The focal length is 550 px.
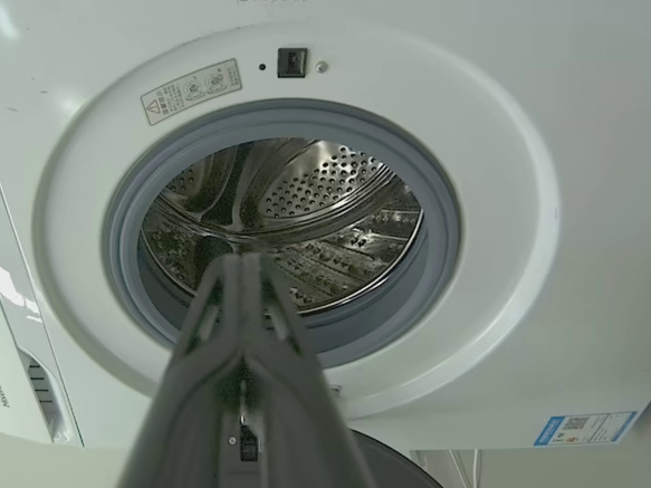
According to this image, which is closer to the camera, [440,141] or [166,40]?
[166,40]

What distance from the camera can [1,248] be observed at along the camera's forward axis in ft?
1.566

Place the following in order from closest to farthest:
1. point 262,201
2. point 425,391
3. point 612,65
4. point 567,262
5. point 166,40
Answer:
point 166,40 → point 612,65 → point 567,262 → point 425,391 → point 262,201

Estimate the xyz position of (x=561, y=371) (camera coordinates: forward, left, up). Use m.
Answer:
(0.670, -0.261, -0.143)

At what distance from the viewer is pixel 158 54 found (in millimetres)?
377

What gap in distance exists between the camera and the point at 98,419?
2.092 feet

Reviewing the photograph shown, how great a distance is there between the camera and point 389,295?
642 millimetres

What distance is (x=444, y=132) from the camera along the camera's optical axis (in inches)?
18.60

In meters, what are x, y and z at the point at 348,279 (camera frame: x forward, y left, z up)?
(0.725, -0.027, -0.045)

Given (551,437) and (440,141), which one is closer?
(440,141)

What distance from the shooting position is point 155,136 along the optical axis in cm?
43.7

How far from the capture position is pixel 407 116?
459mm

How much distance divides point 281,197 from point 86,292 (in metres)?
0.448

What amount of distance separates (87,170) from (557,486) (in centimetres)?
94.7

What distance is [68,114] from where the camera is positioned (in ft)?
1.296

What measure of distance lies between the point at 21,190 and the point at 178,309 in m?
0.223

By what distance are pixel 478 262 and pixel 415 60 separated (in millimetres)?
227

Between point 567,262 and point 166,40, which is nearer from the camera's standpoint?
point 166,40

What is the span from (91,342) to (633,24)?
0.562 metres

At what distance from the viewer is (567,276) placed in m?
0.575

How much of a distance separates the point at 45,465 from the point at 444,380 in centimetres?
110.2

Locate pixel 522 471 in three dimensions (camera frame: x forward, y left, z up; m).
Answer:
(1.132, -0.372, -0.439)

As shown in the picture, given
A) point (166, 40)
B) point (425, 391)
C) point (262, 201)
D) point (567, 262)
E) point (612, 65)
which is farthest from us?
point (262, 201)
